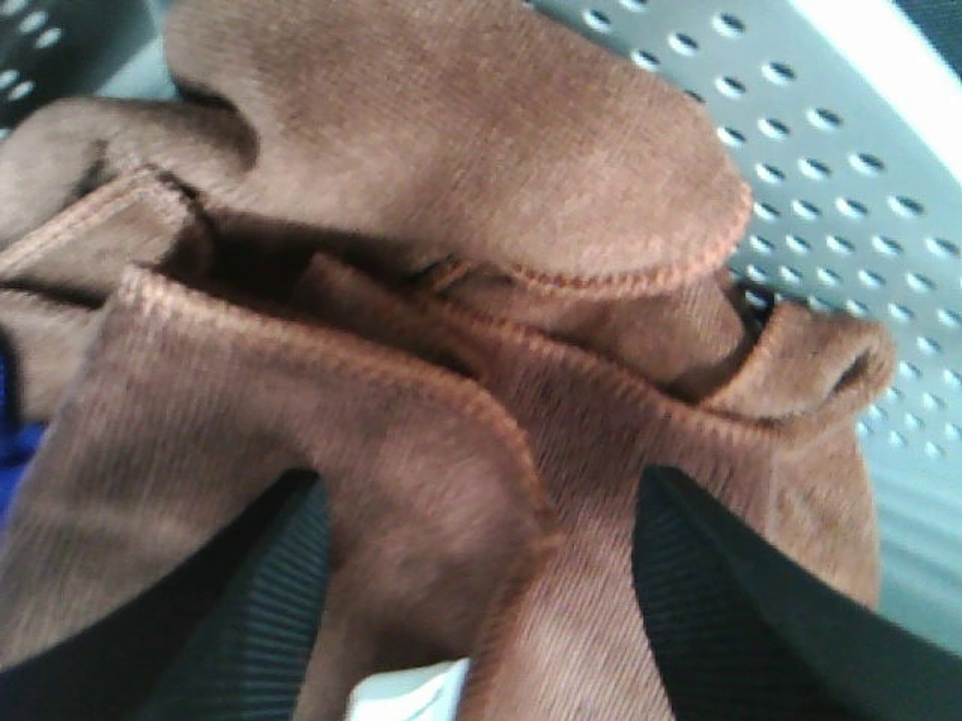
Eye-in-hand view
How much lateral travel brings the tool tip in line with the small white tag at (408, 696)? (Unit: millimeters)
11 mm left
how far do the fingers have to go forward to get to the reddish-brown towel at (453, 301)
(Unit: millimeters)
roughly 37 mm
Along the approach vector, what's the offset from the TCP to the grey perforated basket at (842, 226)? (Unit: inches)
roughly 1 in
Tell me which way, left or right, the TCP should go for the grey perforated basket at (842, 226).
right
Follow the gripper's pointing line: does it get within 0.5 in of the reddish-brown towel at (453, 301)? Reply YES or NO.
NO
